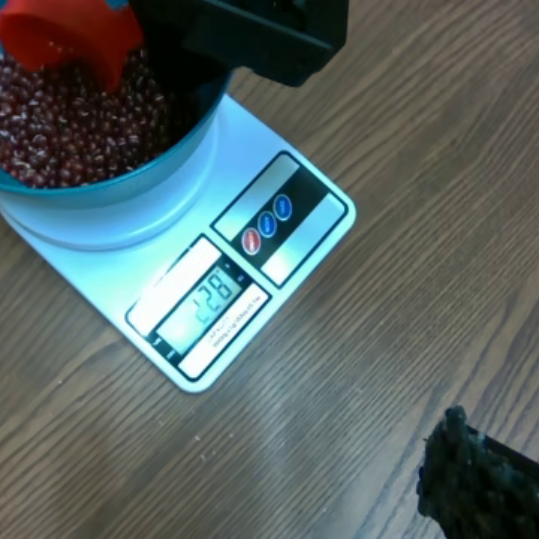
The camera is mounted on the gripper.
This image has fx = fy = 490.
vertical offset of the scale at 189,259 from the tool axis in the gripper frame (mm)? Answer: down: 46 mm
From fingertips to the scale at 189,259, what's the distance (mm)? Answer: 191 mm
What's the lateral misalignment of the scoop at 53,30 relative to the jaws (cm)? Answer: left: 7.5 cm
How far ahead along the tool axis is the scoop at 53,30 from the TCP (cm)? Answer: 20.1 cm
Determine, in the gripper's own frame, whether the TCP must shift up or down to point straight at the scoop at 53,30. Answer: up
